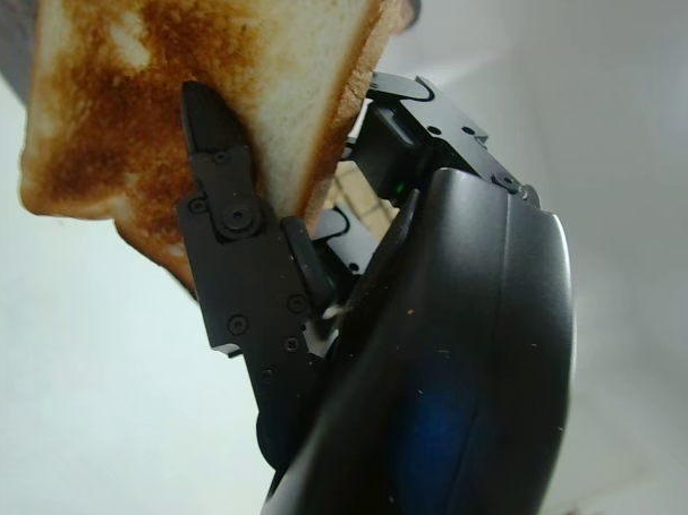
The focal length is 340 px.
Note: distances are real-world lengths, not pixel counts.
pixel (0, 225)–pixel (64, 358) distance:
5.8 in.
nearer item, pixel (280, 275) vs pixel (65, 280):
Pixel (280, 275).
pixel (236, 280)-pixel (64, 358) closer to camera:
Pixel (236, 280).
